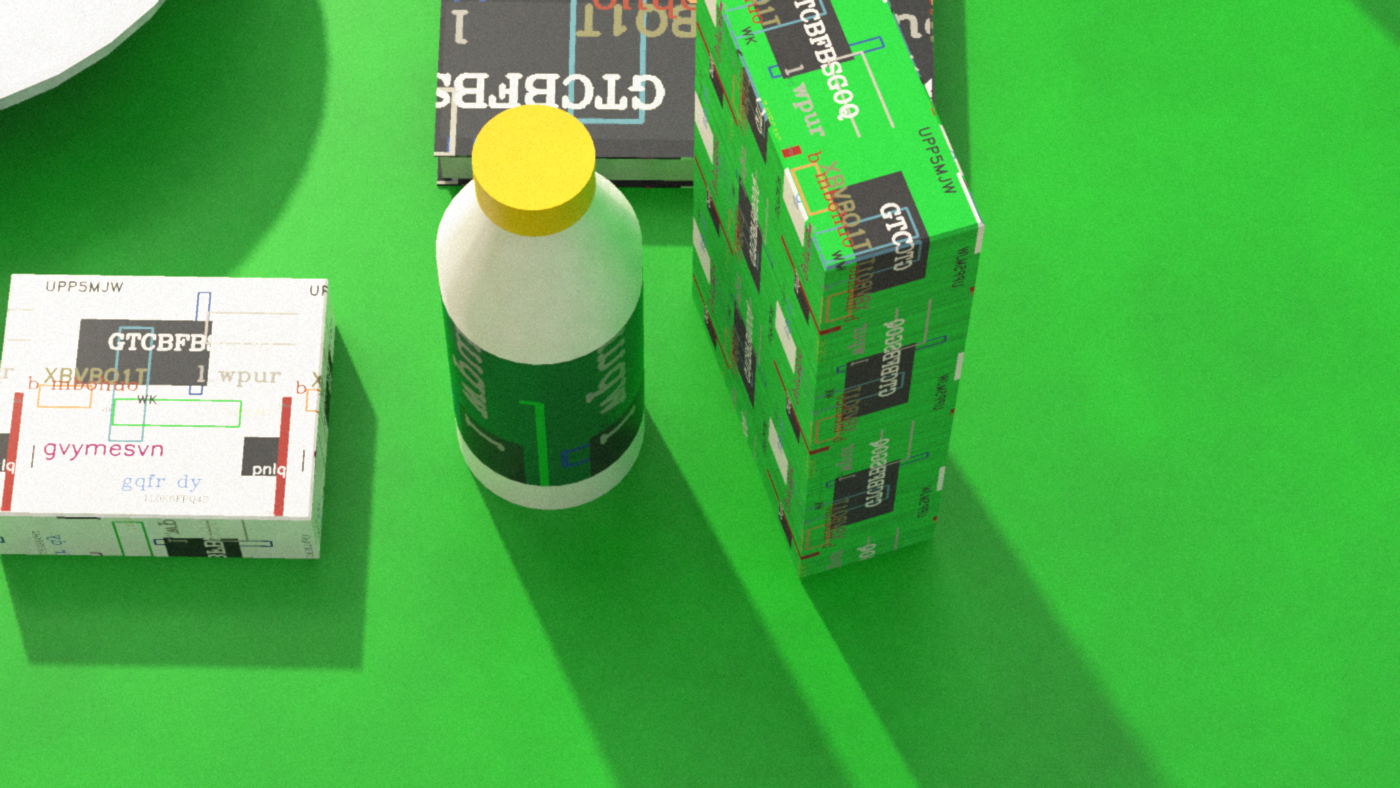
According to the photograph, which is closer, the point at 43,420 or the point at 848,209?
the point at 848,209

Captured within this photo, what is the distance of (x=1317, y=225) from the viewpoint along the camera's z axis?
1.007 m

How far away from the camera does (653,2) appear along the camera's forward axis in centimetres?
102.0

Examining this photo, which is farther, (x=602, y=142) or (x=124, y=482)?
(x=602, y=142)

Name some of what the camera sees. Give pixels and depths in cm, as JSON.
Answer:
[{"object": "bottle", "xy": [543, 314], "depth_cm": 86.9}]

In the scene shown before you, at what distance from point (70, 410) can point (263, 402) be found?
0.172 ft

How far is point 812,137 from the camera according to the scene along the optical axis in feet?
2.677

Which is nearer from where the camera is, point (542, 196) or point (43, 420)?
point (542, 196)

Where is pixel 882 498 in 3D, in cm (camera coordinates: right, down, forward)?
(4.8, 2.8, 92.4)

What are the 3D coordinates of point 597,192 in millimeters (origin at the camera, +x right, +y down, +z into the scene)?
(-25, -50, 866)

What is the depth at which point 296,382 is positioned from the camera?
0.951 m

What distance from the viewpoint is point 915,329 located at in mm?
842

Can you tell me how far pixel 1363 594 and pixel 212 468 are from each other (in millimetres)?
316

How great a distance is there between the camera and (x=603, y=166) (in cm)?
100.4

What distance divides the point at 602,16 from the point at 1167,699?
25.9cm

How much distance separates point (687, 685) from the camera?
0.940 metres

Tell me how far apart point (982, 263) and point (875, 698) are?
13.9 cm

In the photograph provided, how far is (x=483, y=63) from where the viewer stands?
39.76 inches
